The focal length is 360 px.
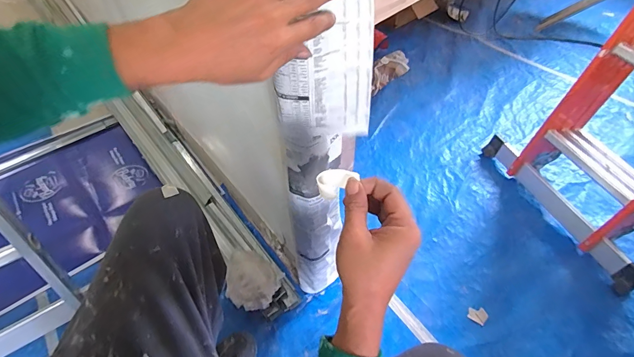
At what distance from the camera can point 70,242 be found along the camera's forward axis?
1.072 m

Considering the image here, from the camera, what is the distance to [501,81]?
5.003 feet

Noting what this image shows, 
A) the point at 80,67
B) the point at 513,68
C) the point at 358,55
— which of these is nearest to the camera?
the point at 80,67

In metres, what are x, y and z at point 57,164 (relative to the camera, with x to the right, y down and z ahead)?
(-0.904, -0.047, 1.272)

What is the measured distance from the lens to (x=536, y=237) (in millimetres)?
1039

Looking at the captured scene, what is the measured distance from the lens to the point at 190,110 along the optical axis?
1.543 m

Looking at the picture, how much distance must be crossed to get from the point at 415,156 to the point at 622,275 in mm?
641

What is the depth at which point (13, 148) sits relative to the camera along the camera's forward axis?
1319 millimetres

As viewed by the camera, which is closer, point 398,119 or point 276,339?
point 276,339

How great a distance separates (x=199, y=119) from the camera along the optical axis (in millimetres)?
1561

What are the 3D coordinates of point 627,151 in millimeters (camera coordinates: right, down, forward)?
(1121, -98, 1264)

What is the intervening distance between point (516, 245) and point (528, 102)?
2.282 ft

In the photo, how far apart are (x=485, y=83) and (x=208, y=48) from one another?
4.857 ft

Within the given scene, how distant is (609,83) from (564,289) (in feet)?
1.922

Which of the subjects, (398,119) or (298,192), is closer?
(298,192)

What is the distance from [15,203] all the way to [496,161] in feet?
5.209

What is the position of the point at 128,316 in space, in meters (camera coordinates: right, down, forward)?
(-0.259, 0.190, 0.501)

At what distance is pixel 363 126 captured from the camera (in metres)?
0.515

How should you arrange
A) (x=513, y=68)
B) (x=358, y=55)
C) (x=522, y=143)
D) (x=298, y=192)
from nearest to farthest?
(x=358, y=55)
(x=298, y=192)
(x=522, y=143)
(x=513, y=68)

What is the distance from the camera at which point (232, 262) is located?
90.1 centimetres

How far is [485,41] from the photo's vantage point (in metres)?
1.732

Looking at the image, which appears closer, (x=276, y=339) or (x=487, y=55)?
(x=276, y=339)

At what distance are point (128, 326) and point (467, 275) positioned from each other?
0.828 m
